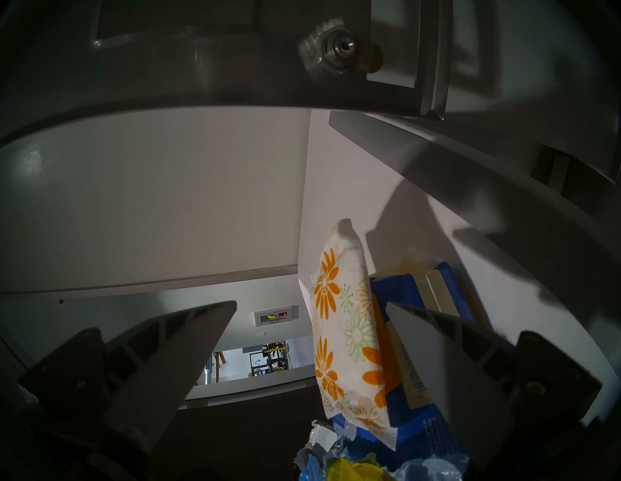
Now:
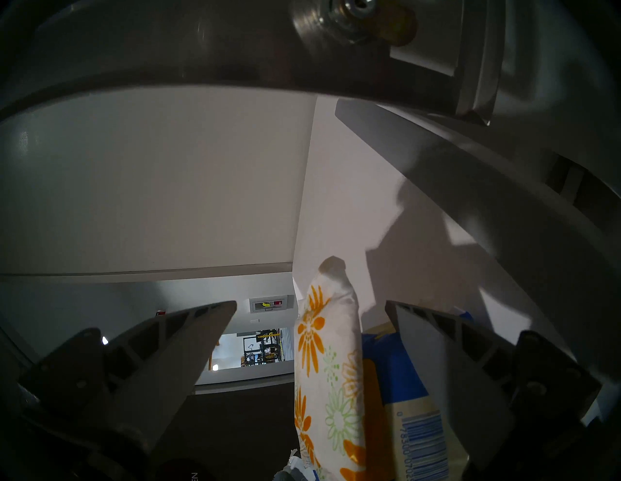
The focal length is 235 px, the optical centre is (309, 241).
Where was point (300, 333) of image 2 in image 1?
[317, 292]
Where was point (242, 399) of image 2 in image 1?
[254, 408]
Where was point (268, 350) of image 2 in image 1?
[275, 365]
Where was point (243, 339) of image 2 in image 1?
[249, 355]
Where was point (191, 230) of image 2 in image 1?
[202, 238]
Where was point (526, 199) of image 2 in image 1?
[475, 169]
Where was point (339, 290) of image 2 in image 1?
[347, 244]
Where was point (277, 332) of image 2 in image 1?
[284, 346]
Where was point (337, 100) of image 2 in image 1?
[329, 113]
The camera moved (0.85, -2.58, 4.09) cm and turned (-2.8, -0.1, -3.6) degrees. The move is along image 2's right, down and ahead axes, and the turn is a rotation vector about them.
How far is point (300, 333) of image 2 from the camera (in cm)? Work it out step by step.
Same point in image 1: (317, 292)
Lens distortion: small
Without the rotation = (317, 292) rotated by (2.8, 0.1, 3.6) degrees = (315, 281)
Shift in y = 281 − 333 = -52 px
Pixels from centre = 281 − 241 = 40 px
Depth = (focal length × move down − pixels from centre × move ahead) / shift = (235 × (-2.58) − 40 × 4.09) / (-52) = (-606.3 − 163.6) / (-52) = -769.9 / (-52) = 14.8 cm
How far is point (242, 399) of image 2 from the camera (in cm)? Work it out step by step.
Same point in image 1: (254, 408)
Lens distortion: too large to triangulate
Depth by eye ≈ 111.3 cm
